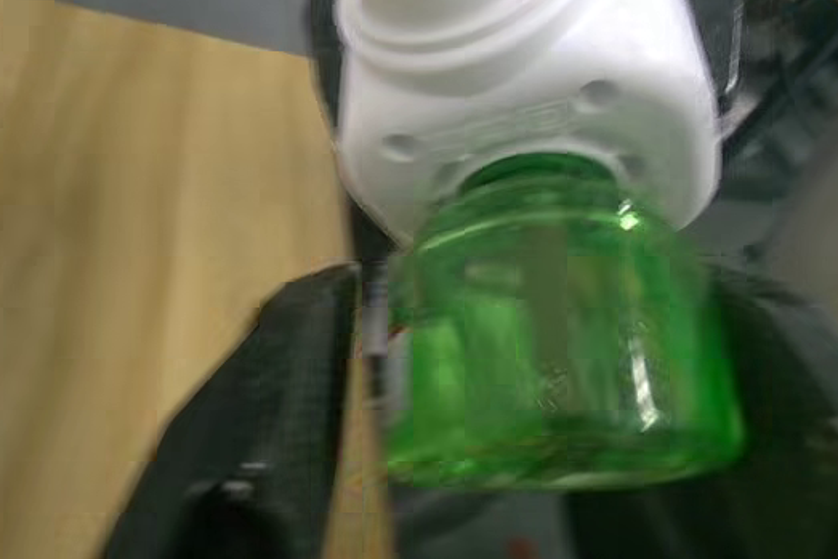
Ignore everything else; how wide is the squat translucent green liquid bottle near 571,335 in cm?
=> 3.9 cm.
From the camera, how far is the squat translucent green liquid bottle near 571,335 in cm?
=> 6.8 cm.
